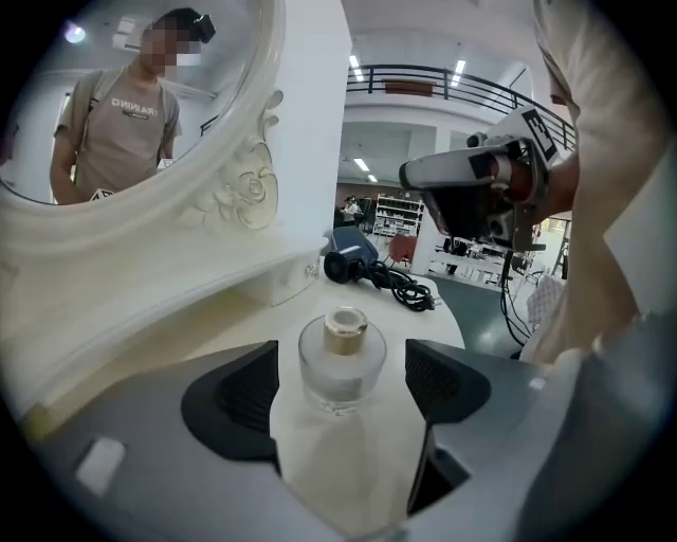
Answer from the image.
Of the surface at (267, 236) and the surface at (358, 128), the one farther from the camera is the surface at (358, 128).
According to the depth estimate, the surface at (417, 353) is 69 mm from the camera.
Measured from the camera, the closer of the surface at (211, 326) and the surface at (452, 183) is the surface at (452, 183).
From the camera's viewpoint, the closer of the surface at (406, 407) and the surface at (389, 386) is the surface at (406, 407).
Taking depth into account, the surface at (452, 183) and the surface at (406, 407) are 210 mm apart.
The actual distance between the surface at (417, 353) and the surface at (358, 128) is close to 3439 mm.
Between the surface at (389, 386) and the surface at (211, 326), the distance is 249 mm.
